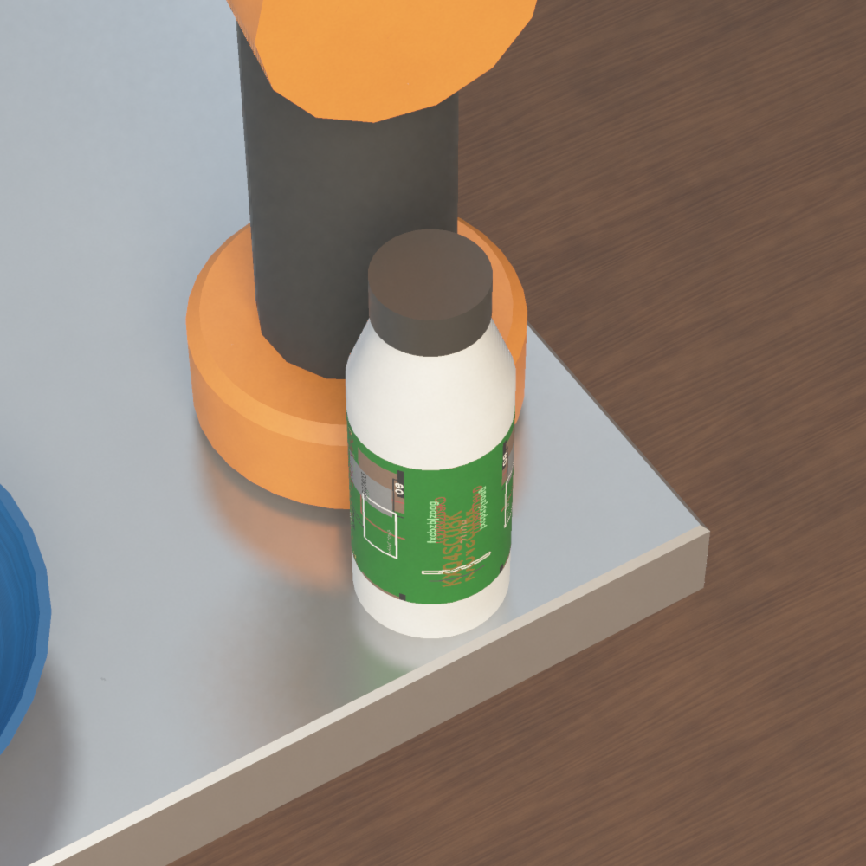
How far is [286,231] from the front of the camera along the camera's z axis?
2.469ft

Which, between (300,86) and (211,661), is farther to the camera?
(211,661)

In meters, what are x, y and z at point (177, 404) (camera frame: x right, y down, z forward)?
(-0.072, -0.008, 0.829)

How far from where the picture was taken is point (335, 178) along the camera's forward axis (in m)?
0.731

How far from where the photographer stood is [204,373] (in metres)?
0.795

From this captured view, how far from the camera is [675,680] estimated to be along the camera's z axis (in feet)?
5.871

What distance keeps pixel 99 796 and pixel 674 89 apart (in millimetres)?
1448

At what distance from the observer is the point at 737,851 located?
5.612 feet

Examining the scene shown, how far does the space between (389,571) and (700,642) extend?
106.8 cm

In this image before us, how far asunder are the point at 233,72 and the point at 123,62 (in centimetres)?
3.5

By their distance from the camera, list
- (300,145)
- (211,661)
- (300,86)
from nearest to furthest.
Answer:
(300,86), (300,145), (211,661)

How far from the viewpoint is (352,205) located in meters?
0.738

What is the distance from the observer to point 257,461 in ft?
2.615

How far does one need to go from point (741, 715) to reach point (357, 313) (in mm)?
1045

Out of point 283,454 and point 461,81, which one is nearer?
point 461,81

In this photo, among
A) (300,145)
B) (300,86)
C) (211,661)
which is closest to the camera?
(300,86)

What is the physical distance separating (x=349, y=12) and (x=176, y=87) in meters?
0.252

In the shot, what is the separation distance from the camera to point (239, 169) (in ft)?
2.921

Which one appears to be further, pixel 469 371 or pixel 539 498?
pixel 539 498

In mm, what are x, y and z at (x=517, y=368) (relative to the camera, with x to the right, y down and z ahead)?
(23, -18, 802)

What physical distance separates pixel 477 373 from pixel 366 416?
1.19 inches

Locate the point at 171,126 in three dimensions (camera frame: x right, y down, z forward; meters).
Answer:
(-0.081, -0.095, 0.903)

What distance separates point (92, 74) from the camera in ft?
3.010
